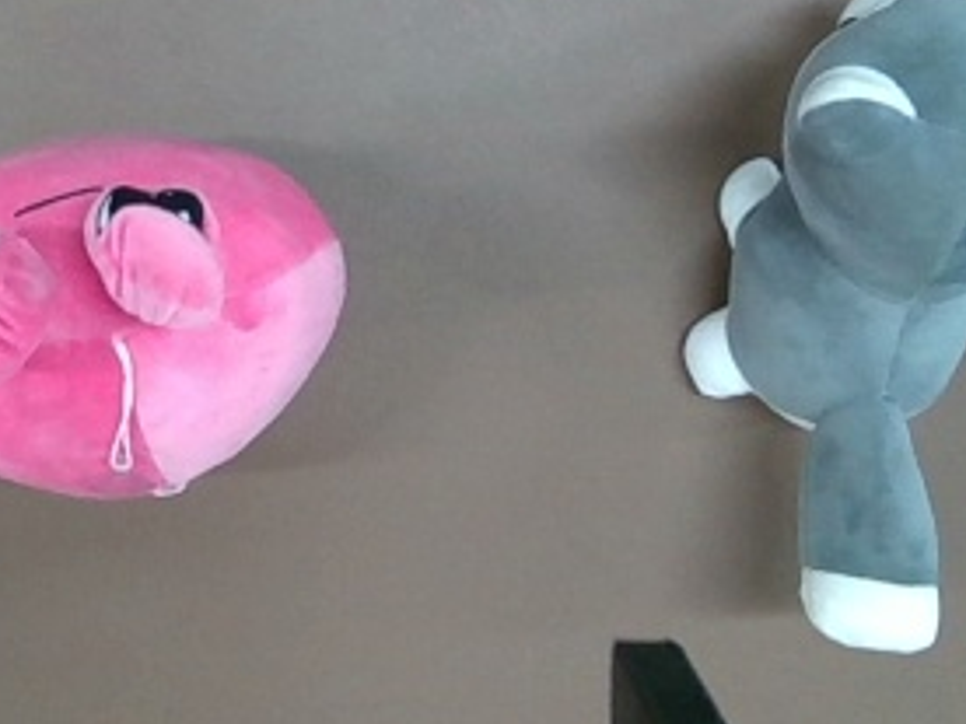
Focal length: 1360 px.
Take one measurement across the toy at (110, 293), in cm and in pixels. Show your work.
Actual size ≈ 14.3 cm
Edges: (77, 496), (137, 137)
Size in pixels = sqrt((137 - 77)^2 + (496 - 137)^2) = 364 px
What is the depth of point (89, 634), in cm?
63.7
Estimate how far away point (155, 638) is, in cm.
63.8
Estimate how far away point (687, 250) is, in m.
0.635
